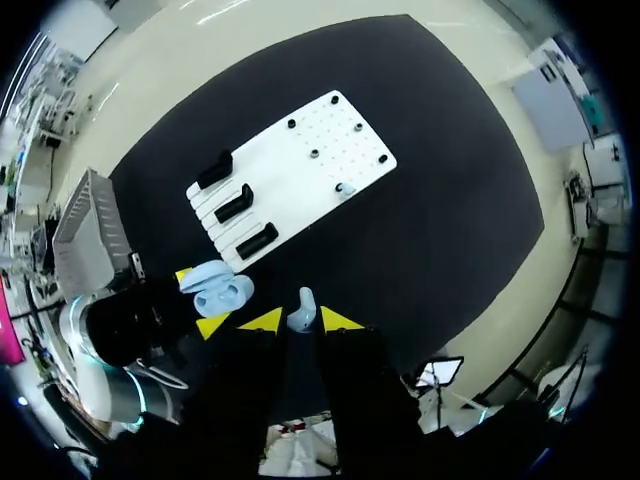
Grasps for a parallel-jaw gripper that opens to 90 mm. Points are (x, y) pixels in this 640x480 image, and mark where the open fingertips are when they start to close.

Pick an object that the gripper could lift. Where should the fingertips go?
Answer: [[231, 194], [246, 218]]

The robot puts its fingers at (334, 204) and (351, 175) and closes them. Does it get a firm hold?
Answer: Yes

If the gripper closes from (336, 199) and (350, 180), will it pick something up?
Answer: Yes

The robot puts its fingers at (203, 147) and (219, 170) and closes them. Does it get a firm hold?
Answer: No

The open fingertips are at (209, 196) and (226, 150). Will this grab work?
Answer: Yes

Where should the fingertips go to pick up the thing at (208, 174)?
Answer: [[212, 162], [227, 185]]

